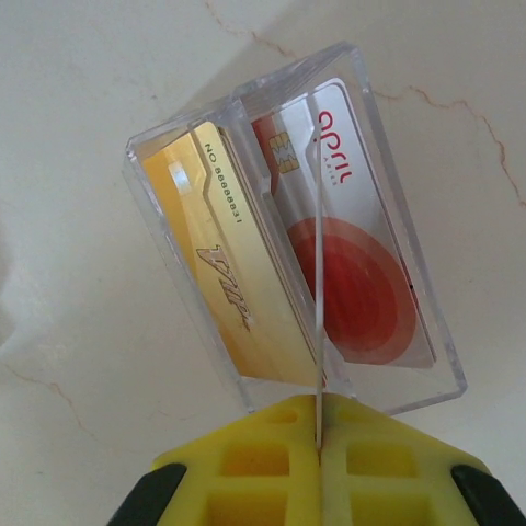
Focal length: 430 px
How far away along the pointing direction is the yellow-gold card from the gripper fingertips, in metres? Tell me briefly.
That'd be 0.056 meters.
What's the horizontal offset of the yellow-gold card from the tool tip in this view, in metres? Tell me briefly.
Roughly 0.037 meters to the left.
